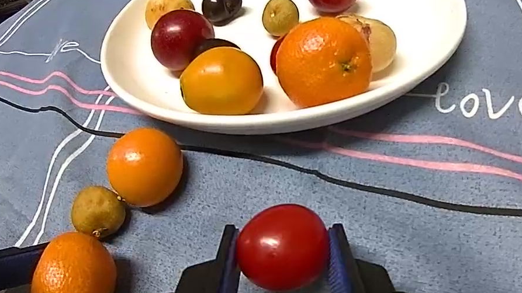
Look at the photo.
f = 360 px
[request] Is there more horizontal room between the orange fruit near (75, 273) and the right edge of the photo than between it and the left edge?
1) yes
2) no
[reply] 1
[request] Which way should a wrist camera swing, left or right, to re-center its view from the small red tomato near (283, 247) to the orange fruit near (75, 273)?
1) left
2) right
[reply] 1
